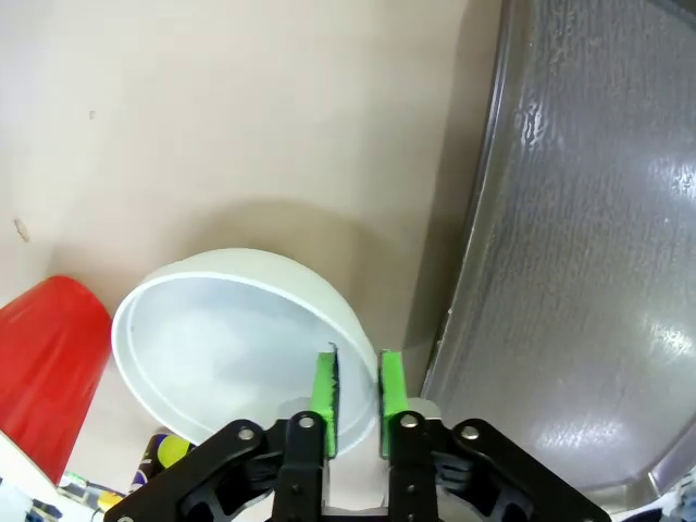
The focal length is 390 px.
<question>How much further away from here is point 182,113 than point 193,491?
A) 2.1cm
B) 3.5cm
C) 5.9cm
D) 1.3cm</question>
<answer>C</answer>
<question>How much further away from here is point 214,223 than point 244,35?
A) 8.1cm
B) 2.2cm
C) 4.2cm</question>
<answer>C</answer>
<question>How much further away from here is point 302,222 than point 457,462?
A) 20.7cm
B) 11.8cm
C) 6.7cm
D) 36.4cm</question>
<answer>C</answer>
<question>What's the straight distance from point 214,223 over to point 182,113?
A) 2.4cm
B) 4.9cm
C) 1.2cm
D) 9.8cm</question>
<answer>B</answer>
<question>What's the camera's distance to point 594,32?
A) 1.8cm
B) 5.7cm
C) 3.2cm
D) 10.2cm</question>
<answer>D</answer>
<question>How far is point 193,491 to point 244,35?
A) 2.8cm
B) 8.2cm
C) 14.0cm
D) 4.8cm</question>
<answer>C</answer>
